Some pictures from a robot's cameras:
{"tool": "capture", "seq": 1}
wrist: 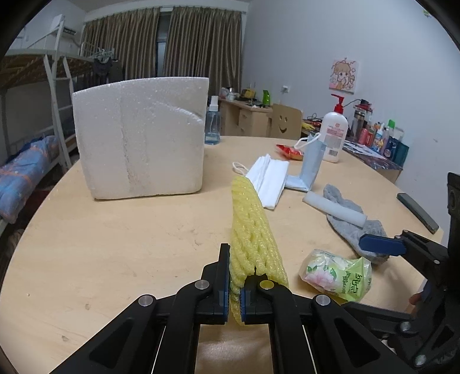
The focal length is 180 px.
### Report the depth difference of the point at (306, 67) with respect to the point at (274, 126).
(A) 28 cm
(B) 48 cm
(A) 28 cm

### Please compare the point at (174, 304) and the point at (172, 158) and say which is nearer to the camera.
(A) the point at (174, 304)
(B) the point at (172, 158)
(A) the point at (174, 304)

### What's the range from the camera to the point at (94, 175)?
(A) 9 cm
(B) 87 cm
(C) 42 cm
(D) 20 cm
(D) 20 cm

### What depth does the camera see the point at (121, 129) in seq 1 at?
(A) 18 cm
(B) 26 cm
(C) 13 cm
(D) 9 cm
(A) 18 cm

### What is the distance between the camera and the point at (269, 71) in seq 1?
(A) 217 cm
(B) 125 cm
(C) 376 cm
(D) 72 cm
(A) 217 cm

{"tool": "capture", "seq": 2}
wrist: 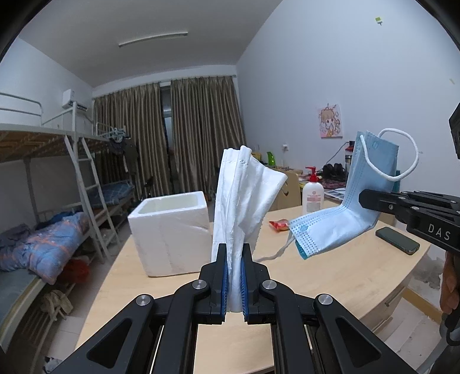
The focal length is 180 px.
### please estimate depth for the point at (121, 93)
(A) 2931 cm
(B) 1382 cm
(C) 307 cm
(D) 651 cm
(C) 307 cm

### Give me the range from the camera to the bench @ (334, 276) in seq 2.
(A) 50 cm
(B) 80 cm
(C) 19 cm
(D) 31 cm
(D) 31 cm

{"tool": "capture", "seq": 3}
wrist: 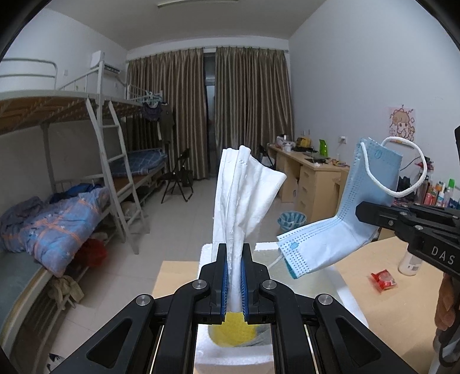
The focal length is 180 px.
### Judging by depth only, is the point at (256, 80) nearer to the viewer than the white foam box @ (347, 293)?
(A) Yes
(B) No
(B) No

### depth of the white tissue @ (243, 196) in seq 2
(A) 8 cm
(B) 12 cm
(B) 12 cm

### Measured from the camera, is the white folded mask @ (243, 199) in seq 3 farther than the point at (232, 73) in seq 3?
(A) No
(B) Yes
(A) No

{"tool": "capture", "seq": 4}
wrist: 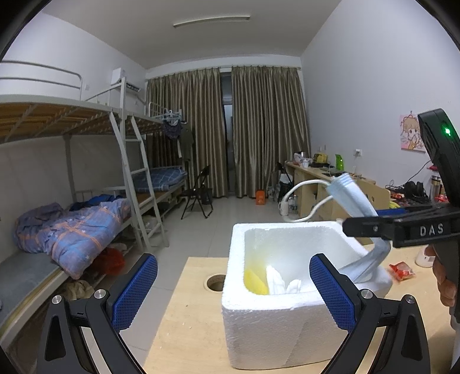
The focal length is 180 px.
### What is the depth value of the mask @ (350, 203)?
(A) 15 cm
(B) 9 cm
(A) 15 cm

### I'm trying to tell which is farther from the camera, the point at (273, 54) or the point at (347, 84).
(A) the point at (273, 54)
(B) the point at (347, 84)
(A) the point at (273, 54)

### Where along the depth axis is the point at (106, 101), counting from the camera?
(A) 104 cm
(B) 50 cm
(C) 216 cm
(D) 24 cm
(C) 216 cm

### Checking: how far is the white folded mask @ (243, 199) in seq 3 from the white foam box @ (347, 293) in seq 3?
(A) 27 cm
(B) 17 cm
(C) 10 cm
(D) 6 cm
(B) 17 cm

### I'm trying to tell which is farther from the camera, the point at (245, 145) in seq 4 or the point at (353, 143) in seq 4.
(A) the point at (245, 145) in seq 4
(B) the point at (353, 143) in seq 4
(A) the point at (245, 145) in seq 4

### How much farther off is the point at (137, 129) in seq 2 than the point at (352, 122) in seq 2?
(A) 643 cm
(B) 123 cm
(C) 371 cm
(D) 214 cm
(D) 214 cm

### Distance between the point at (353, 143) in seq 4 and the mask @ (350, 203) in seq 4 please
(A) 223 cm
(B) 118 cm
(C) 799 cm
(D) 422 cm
(A) 223 cm

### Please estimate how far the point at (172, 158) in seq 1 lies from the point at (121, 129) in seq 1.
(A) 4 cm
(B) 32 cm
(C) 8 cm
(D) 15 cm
(C) 8 cm

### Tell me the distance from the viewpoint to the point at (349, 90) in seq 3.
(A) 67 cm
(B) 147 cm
(B) 147 cm

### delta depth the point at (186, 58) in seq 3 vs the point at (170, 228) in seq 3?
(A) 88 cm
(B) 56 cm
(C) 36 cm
(A) 88 cm

